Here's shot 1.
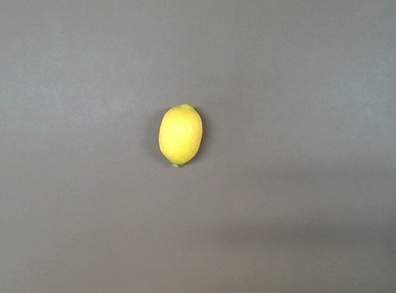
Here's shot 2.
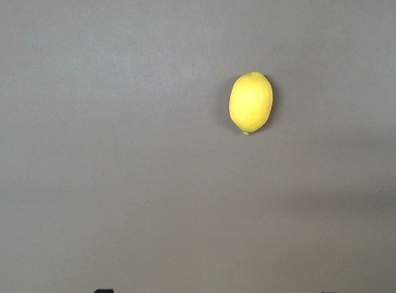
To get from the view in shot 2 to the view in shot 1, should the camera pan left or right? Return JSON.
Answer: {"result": "right"}
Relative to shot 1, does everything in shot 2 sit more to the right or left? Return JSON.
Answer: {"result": "right"}
